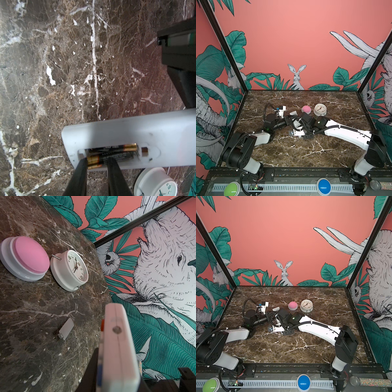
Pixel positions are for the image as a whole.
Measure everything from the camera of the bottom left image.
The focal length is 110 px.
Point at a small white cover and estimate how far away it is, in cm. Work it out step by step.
Pixel: (66, 329)
Edges: (60, 338), (72, 319)
Span in pixels = √((72 − 60)² + (338 − 319)²) = 22 px
True span ≈ 5.9 cm
Depth = focal length × true span ÷ span in pixels = 110 × 5.9 ÷ 22 = 29.5 cm
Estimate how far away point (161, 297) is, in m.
0.701
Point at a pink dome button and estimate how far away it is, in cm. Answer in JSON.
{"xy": [25, 258], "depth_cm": 20.2}
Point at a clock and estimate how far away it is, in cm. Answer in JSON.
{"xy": [71, 270], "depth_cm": 29.0}
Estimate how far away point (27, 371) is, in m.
0.177
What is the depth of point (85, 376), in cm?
6.5
